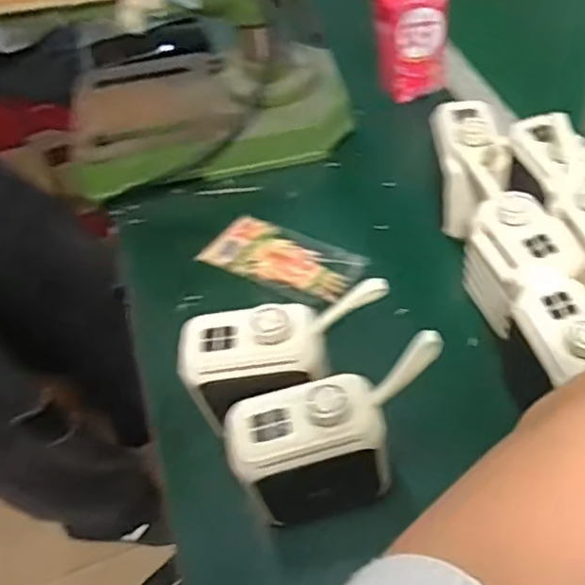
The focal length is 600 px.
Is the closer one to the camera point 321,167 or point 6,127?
point 321,167

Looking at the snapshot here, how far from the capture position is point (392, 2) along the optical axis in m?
0.65

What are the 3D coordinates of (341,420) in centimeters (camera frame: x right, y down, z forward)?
(3.0, 7.4, 33.9)

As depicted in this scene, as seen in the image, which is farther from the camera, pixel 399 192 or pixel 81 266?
pixel 81 266

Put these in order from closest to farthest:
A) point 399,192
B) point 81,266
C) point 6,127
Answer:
point 399,192 < point 81,266 < point 6,127

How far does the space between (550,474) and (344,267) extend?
37.5 cm

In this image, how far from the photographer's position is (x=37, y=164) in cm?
139.1

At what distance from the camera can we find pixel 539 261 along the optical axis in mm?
396

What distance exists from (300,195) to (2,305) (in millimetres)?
428

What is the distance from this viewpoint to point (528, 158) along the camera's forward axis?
0.48m

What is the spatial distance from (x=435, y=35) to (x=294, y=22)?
0.519ft

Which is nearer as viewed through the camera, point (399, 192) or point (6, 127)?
point (399, 192)

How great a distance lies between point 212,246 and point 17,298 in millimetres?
366

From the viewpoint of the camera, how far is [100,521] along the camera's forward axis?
1.07 m

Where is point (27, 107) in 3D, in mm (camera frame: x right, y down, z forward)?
(-526, -369, 1448)

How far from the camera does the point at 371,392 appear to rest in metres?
0.35

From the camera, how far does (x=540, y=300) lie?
37.2cm

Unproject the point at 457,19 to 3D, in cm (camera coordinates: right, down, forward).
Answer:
(42.1, -66.6, 153.0)

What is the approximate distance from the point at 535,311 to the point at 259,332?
177 millimetres

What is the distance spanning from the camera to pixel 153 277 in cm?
58.1

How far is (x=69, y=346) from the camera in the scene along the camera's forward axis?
3.022 ft

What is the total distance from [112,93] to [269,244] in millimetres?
275

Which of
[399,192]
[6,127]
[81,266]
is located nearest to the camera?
[399,192]
